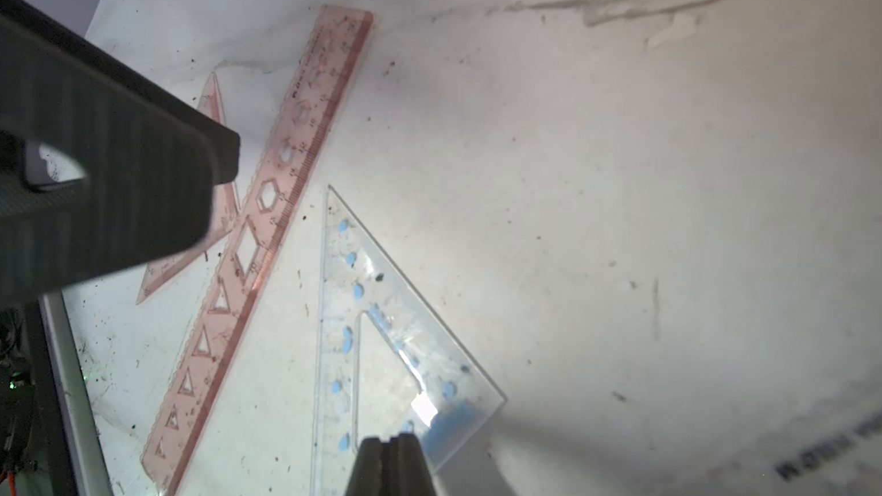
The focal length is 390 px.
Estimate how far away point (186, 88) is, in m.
0.219
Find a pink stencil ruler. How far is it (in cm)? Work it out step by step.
Pixel: (337, 39)
Edges: (156, 483), (349, 8)
Size in pixels = sqrt((349 - 156)^2 + (483 - 8)^2) = 513 px
Actual size ≈ 20.8 cm
Distance from the camera = focal length * actual size / size in pixels = 390 * 20.8 / 513 = 15.8 cm
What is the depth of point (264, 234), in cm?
16.1
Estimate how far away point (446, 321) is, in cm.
11.2
